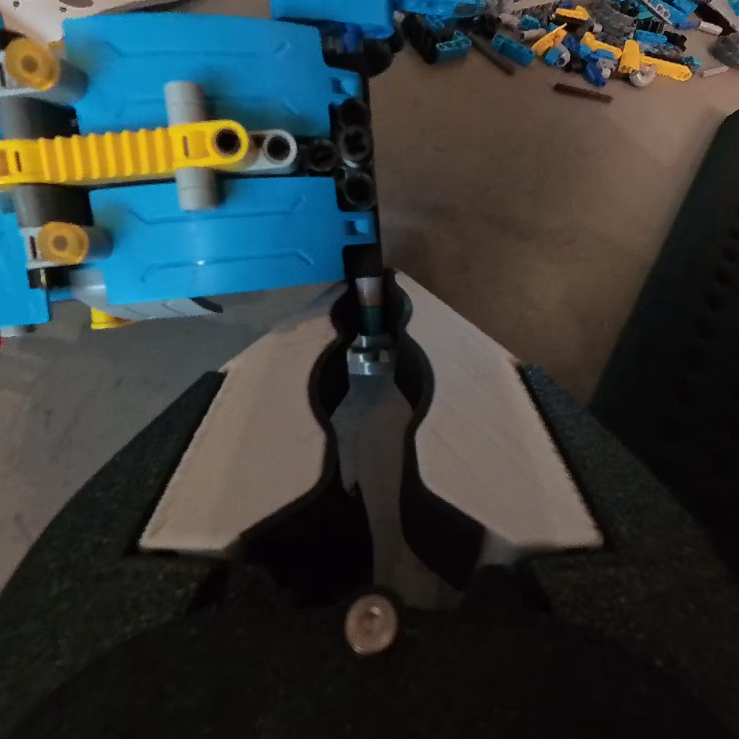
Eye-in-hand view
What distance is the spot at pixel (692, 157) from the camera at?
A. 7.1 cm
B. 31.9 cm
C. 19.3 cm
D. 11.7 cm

B.

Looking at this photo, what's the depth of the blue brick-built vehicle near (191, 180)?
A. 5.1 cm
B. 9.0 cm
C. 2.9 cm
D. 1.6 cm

B.

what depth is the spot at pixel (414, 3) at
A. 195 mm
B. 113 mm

B.

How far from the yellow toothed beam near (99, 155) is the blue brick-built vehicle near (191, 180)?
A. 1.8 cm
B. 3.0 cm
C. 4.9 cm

A.

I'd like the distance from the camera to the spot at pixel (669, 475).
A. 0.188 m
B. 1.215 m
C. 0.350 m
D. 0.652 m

A.

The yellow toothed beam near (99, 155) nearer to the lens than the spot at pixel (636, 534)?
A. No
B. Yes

A.

